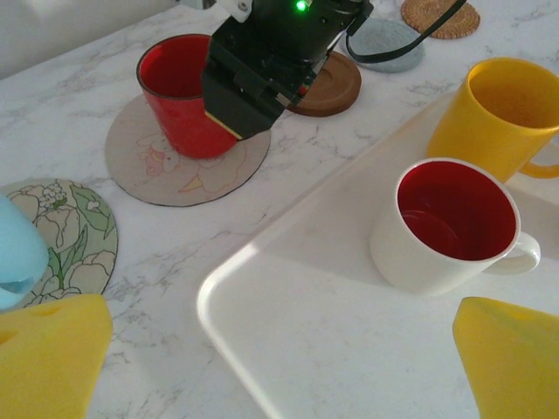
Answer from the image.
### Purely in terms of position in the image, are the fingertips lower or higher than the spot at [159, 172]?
lower

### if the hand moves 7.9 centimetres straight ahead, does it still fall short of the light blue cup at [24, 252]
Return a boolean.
true

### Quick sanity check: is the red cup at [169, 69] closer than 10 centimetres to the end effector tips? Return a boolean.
false

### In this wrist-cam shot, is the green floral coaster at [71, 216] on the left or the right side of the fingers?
left

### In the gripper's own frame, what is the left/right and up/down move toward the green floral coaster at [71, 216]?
left: 200 millimetres and down: 92 millimetres

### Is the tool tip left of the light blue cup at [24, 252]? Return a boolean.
false

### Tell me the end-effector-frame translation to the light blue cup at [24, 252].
left: 198 millimetres, down: 85 millimetres and forward: 137 millimetres

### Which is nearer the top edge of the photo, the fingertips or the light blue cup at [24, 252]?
the light blue cup at [24, 252]

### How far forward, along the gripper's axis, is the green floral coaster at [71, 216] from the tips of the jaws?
203 millimetres

